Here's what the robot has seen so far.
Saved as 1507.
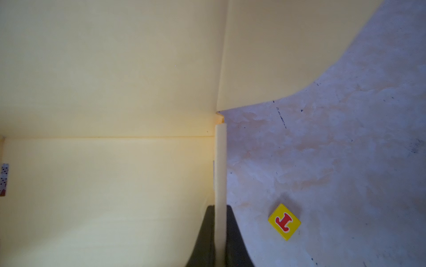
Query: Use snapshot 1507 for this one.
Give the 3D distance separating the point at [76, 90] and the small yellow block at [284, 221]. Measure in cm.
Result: 23.3
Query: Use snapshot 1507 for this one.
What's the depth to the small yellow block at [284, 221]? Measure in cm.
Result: 19.1
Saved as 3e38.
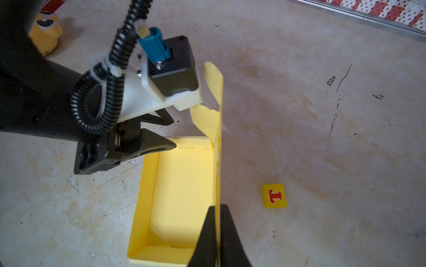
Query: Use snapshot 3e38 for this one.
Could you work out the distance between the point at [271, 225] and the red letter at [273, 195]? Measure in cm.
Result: 4.3
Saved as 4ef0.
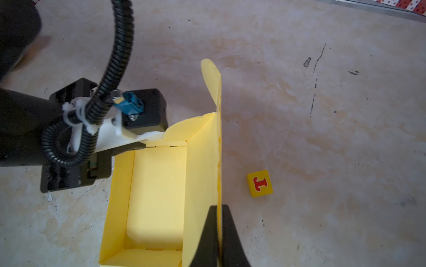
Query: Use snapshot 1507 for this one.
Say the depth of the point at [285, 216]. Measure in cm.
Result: 19.3
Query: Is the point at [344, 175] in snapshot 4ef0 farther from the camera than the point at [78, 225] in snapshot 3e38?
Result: No.
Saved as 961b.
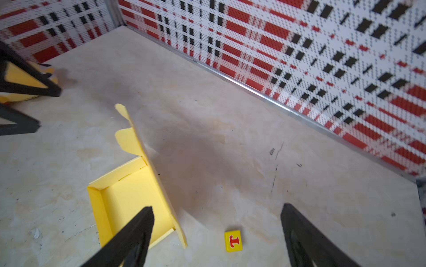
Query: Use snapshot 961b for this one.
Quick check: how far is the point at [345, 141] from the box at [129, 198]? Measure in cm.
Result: 62.1
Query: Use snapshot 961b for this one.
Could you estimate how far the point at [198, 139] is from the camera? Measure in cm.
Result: 39.7
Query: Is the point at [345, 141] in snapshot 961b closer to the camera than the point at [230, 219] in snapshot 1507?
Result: No.
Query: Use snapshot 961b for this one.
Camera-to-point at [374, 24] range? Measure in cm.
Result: 30.2
